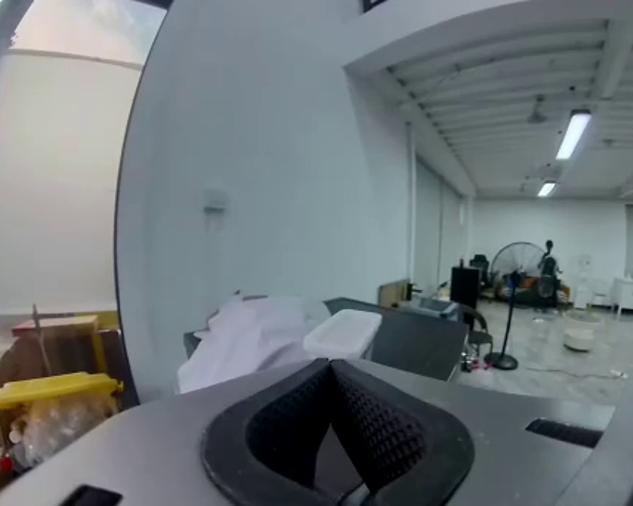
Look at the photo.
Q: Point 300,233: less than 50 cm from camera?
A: no
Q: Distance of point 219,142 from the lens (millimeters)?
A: about 904 mm
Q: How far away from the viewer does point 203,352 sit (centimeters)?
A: about 39.5 cm
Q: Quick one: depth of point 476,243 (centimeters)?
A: about 461.4 cm
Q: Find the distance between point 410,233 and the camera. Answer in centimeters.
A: about 227.1 cm
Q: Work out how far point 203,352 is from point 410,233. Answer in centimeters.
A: about 227.6 cm
